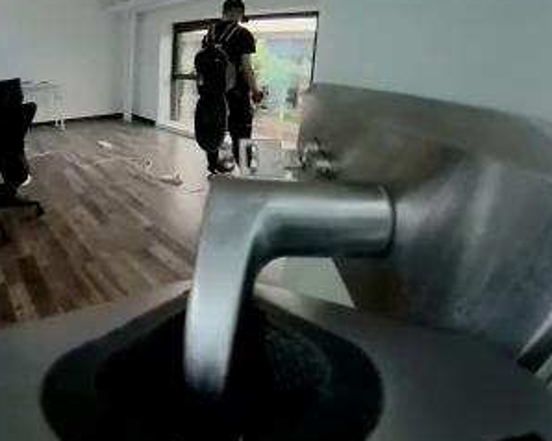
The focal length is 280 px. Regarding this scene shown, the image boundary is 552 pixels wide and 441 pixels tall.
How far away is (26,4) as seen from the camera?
7.449ft

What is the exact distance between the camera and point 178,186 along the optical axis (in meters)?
2.283

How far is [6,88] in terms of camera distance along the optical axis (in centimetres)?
79.1

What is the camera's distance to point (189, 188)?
2270mm

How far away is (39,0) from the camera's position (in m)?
2.384

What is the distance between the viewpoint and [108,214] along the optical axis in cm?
172.8

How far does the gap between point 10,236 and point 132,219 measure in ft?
2.615

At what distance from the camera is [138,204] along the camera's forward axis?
74.99 inches

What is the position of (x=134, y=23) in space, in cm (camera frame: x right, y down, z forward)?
(-229.4, -322.7, 346.3)

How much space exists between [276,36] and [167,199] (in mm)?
2277

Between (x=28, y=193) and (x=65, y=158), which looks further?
(x=65, y=158)

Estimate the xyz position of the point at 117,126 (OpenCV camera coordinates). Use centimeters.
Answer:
(-248.6, -140.3, 376.2)

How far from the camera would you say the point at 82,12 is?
9.774 ft

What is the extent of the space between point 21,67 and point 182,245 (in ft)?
13.597

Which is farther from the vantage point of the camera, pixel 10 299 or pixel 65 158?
pixel 65 158

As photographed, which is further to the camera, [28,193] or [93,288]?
[28,193]

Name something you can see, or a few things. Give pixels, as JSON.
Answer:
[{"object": "handle", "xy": [262, 236]}, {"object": "metal plate", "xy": [512, 217]}]

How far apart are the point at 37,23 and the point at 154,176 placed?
3506mm
